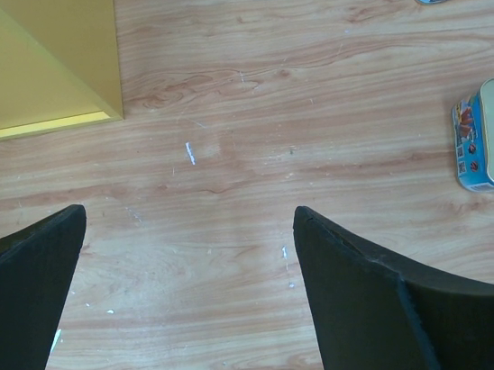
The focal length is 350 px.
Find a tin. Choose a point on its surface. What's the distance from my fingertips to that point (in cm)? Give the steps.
Where the fingertips would meet: pixel (187, 215), depth ≈ 14.9 cm
Tin: pixel (472, 113), depth ≈ 31.9 cm
Forward = object depth − fingertip depth = 31.9 − 14.9 = 17.0 cm
Right of the fingertips ≈ 25.5 cm
Down from the fingertips ≈ -7.1 cm
Total distance = √(forward² + right² + down²) = √(17.0² + 25.5² + (-7.1)²) = 31.5 cm
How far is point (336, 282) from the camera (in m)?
0.103
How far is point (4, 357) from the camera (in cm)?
9.0
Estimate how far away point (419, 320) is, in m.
0.065
